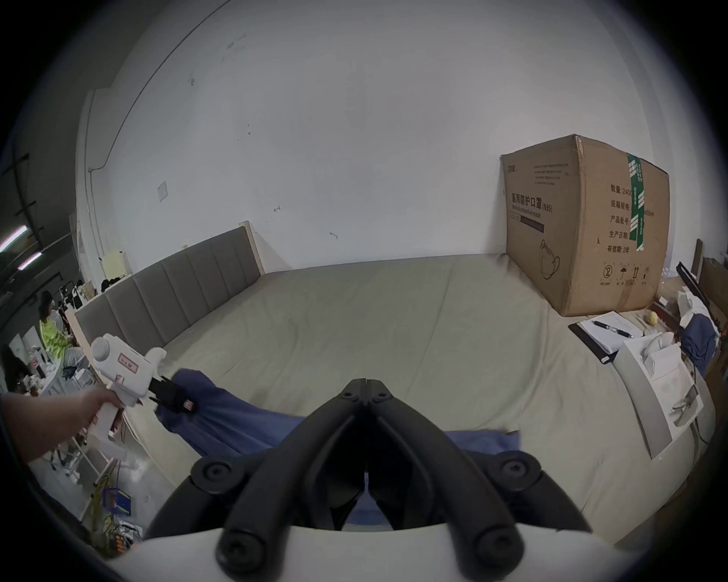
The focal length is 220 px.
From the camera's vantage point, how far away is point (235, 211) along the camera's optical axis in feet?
4.113

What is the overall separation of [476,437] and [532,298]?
1.726 ft

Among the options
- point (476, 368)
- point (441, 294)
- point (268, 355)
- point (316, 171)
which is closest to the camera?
point (476, 368)

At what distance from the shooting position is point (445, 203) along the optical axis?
3.108ft

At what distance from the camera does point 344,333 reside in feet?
1.935

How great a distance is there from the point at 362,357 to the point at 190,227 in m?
1.886

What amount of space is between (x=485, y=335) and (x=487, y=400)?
19.2 centimetres

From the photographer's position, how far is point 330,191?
1.062 metres

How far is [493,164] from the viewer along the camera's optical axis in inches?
31.16

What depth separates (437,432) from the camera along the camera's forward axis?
0.060 meters

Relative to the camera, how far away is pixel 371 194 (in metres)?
1.022

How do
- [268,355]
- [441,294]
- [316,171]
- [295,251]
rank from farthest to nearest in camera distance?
[295,251] → [316,171] → [441,294] → [268,355]

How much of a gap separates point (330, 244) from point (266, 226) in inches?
17.94

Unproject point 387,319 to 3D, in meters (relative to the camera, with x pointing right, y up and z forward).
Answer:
(0.068, -0.082, 0.613)

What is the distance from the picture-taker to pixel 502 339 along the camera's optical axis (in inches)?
17.29

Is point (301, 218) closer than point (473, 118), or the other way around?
point (473, 118)

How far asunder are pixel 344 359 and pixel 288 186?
1.047m

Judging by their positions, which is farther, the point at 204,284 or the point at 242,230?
the point at 242,230

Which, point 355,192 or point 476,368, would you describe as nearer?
point 476,368

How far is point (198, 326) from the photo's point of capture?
0.810 meters

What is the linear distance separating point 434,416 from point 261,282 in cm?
118.8

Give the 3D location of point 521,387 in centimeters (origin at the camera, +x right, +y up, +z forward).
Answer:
(30.1, -18.2, 31.2)

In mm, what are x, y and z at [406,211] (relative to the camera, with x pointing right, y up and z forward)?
(215, 399, 1016)
